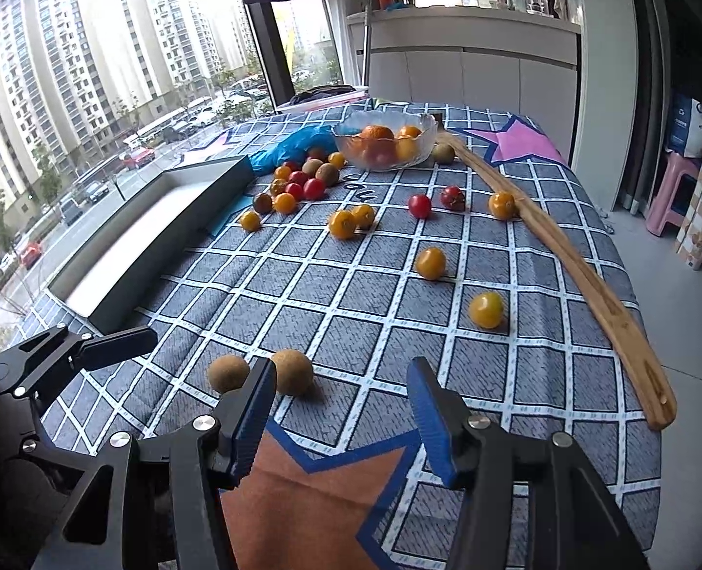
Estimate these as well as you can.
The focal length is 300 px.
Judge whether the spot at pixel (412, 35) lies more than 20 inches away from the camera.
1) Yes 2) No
1
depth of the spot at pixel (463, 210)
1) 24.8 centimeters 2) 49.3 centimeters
1
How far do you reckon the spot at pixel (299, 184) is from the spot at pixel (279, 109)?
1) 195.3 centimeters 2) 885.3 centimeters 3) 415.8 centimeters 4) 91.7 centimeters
4
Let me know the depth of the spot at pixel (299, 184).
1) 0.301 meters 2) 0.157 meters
1
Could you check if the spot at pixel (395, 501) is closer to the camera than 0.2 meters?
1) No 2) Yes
2
